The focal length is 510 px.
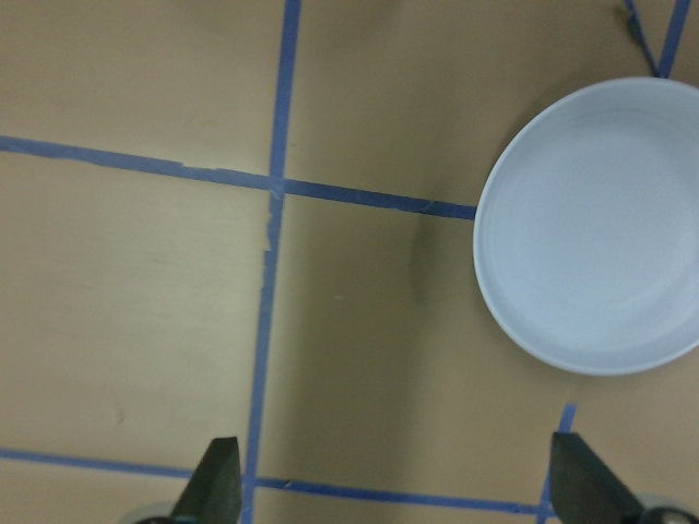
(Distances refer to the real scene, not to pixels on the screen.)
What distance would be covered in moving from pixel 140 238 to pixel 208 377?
4.48 inches

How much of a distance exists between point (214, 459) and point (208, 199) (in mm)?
245

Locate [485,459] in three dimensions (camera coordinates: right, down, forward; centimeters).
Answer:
(10.7, 15.7, 40.7)

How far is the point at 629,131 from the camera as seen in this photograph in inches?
13.50

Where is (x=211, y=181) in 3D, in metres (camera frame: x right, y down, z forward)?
(-0.096, -0.056, 0.345)

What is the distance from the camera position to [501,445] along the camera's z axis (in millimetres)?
405

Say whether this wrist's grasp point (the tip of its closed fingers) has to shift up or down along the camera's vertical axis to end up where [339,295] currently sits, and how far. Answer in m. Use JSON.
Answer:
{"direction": "up", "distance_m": 0.035}

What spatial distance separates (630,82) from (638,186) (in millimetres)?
76

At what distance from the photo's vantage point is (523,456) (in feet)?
1.34

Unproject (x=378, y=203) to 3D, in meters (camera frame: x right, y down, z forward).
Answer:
(0.018, -0.042, 0.353)

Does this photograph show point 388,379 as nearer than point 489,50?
No

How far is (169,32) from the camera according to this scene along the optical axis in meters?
0.32

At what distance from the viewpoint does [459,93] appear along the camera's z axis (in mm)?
336

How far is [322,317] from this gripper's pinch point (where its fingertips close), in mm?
216

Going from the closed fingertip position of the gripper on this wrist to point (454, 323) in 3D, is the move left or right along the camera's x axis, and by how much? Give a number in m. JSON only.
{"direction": "right", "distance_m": 0.064}

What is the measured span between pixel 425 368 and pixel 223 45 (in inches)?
10.49

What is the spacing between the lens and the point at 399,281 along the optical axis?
0.37 meters

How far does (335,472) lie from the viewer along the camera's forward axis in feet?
1.33

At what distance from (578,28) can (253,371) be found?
12.84 inches

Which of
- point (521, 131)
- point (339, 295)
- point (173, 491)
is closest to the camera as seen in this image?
point (521, 131)

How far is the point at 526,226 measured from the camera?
0.36 meters

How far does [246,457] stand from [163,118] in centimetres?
26.1

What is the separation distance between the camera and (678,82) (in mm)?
340

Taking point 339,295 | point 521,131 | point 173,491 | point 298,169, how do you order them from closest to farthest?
1. point 521,131
2. point 298,169
3. point 339,295
4. point 173,491

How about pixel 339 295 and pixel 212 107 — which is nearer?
pixel 212 107

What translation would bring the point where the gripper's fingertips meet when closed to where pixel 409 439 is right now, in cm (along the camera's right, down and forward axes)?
(3.2, 8.1, 24.0)

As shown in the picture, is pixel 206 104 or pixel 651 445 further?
pixel 651 445
